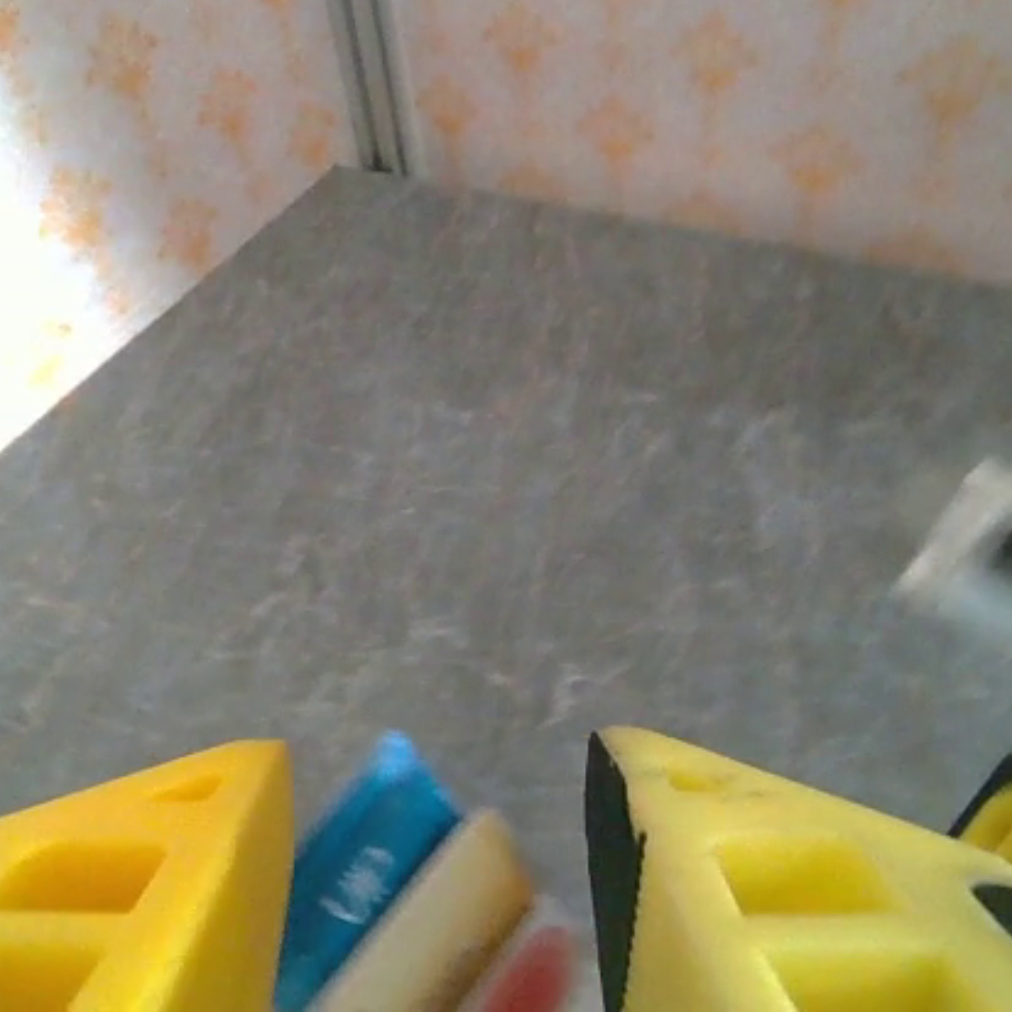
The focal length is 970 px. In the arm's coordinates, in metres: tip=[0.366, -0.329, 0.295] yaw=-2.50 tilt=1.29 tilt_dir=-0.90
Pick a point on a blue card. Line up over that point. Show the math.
Blue card: at (363, 878)
Going straight down, the gripper lands: below the picture
Offset right in the picture ~ -0.044 m
Offset up in the picture ~ 0.069 m
Picture right, in the arm's axes = (cos(yaw), sin(yaw)) = (cos(-2.50), sin(-2.50)) = (-0.801, -0.598)
Picture up, in the arm's axes = (-sin(yaw), cos(yaw)) = (0.598, -0.801)
Move = offset right * picture right + offset up * picture up = -0.044 * (-0.801, -0.598) + 0.069 * (0.598, -0.801) = (0.077, -0.029) m
Target = tip + move = (0.366, -0.329) + (0.077, -0.029) = (0.443, -0.358) m
Length of the move = sqrt(0.077**2 + (-0.029)**2) = 0.082 m
Lined up before the move (within 0.02 m)? 0.082 >= 0.02, so no
